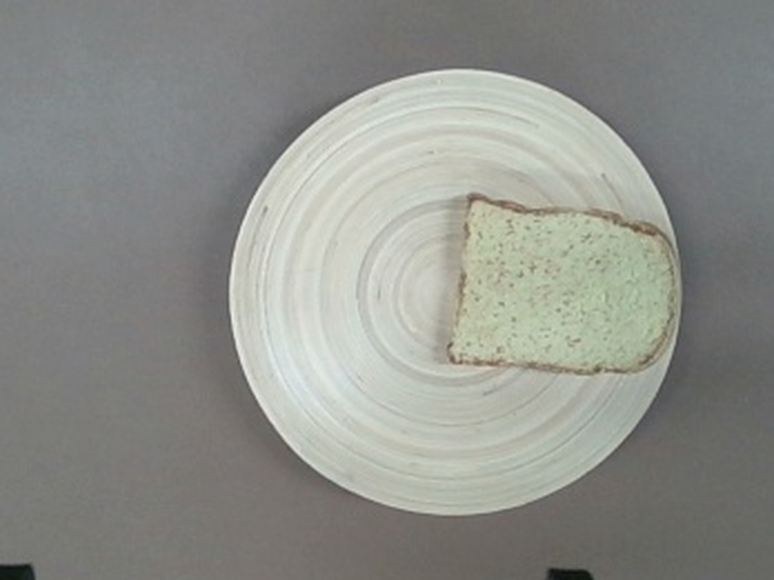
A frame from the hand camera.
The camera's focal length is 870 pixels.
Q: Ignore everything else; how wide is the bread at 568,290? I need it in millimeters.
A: 144 mm
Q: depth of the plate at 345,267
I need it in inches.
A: 24.0 in
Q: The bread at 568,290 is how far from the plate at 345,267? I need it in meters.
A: 0.153 m
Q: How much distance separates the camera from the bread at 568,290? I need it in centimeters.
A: 58.2 cm
